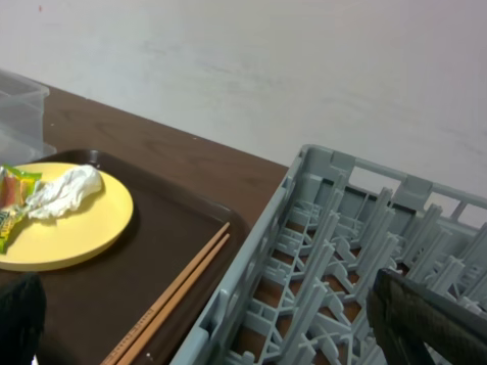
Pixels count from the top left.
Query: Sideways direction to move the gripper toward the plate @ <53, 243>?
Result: Left.
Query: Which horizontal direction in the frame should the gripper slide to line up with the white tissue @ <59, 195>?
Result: Left.
